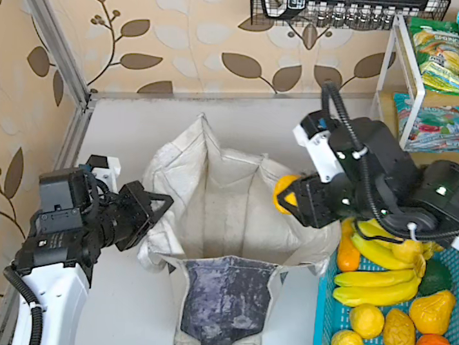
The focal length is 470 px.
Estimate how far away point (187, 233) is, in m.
0.93
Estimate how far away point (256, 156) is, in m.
0.79
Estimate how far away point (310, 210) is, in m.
0.61
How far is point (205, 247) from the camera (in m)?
0.96
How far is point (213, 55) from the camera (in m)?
1.17
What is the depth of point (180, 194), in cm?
85.8
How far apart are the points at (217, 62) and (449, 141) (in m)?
0.60
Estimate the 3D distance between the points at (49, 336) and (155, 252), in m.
0.24
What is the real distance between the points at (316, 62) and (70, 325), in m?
0.86
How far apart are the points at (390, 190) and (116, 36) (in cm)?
85.3
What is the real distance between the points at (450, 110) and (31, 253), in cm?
77.4
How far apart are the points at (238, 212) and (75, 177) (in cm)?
43.5
